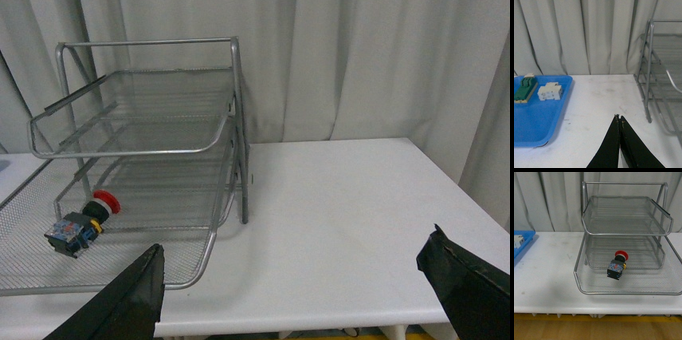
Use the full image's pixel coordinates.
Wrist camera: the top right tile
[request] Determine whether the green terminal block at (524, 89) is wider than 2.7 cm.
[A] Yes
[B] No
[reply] A
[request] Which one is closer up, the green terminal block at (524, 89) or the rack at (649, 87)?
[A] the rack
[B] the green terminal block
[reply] A
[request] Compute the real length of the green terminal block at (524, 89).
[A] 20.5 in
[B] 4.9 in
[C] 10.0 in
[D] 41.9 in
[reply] B
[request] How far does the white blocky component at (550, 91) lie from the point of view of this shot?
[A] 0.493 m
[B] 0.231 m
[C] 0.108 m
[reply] A
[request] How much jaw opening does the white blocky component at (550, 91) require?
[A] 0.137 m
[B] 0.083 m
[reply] B
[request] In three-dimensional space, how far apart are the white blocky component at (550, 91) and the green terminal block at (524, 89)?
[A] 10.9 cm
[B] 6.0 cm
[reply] A
